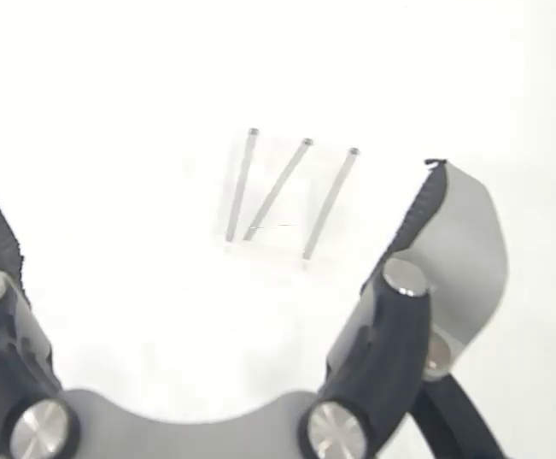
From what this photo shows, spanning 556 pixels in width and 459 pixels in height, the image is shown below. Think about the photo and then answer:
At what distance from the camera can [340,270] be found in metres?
0.328

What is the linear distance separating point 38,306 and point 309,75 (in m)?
0.306

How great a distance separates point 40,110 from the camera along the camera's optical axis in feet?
0.966

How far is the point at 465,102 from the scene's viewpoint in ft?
1.043

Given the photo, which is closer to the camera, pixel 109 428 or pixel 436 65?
pixel 109 428

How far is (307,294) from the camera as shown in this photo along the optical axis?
330 millimetres

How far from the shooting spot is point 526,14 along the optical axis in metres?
0.311

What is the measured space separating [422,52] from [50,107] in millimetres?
319

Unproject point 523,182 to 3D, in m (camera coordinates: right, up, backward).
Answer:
(0.190, 0.042, -0.329)

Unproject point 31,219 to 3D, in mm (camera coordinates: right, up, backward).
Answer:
(-219, 9, -310)

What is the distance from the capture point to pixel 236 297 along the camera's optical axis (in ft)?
1.076

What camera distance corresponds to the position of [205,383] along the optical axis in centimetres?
33.5

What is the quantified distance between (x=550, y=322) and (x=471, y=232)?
0.977 ft

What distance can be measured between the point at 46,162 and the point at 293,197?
217 millimetres

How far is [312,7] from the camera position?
296mm

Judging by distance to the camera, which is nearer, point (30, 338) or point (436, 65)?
point (30, 338)
